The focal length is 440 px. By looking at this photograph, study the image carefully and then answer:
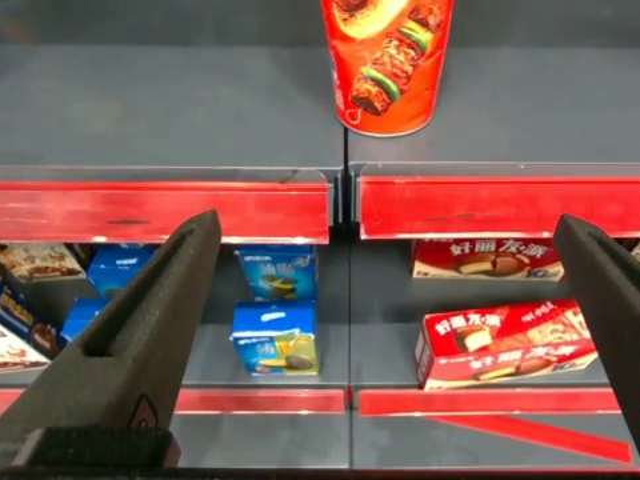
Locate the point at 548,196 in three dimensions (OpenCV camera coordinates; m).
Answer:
(0.134, -0.026, 0.244)

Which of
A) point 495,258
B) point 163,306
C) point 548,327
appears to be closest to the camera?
point 163,306

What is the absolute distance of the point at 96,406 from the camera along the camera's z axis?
2.73 inches

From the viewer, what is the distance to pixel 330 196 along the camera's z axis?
0.839 ft

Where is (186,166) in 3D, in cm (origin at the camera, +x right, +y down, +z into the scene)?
(-8.0, -4.5, 27.1)

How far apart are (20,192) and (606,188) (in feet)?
1.134

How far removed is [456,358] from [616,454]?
39.2cm

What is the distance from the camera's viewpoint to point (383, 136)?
0.877 feet

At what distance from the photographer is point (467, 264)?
56.6cm

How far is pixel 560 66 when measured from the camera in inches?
11.80

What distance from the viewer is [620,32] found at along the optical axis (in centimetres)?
31.8

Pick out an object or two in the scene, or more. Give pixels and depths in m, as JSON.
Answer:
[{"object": "red can", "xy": [388, 60], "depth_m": 0.231}]

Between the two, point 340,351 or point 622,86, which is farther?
point 340,351

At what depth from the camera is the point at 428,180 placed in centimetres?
24.6

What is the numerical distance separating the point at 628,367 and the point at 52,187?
0.298 metres

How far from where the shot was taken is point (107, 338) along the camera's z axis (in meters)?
0.083

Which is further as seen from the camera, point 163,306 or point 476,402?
point 476,402

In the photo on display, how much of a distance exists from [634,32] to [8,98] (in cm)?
46.9
